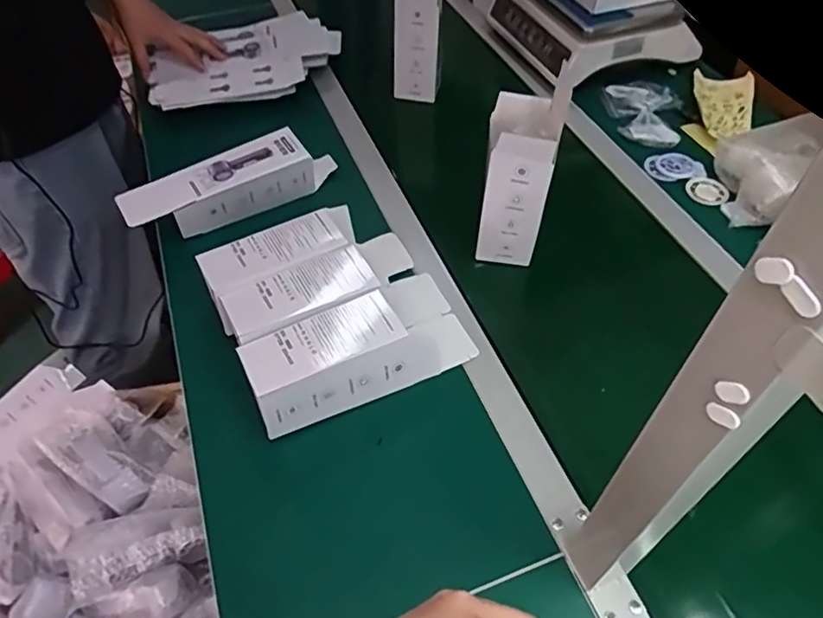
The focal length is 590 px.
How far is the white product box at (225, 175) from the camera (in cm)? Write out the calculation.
Edge pixels: (128, 226), (309, 153)
Actual size ≈ 26.9 cm
Size in pixels = √((309 - 128)² + (226 - 153)²) = 195 px
Distance from the camera = focal length · actual size / size in pixels = 590 · 26.9 / 195 = 81.4 cm
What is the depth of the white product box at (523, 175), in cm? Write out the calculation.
Edge pixels: (563, 60), (515, 265)
Actual size ≈ 25.2 cm
Size in pixels = √((563 - 515)² + (265 - 60)²) = 211 px
Distance from the camera = focal length · actual size / size in pixels = 590 · 25.2 / 211 = 70.5 cm
